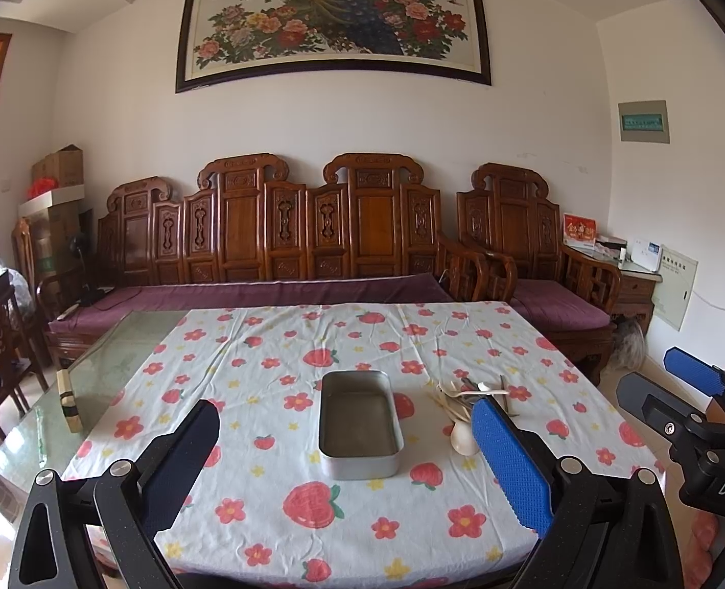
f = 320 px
**Question:** More than 1.1 m between the camera and point (593, 252)? Yes or no?
**Answer:** Yes

**Question:** Tell me how far into the scene point (115, 288) sits, measured from the camera. Measure in metres. No need to be exact.
**Answer:** 1.5 m

**Question:** does point (353, 67) sit further than 3 m away from the lens
Yes or no?
**Answer:** No

**Question:** Tell me how far into the scene point (537, 127) sits, measured from the camera. Measure in metres. No need to be exact.
**Answer:** 1.5 m

**Question:** Tell me the distance from the camera to point (391, 248). Measure in metres. No need to be exact.
**Answer:** 1.6 m

**Question:** Need depth of point (203, 284) from the camera. Measure in metres. No need to be exact.
**Answer:** 1.5 m

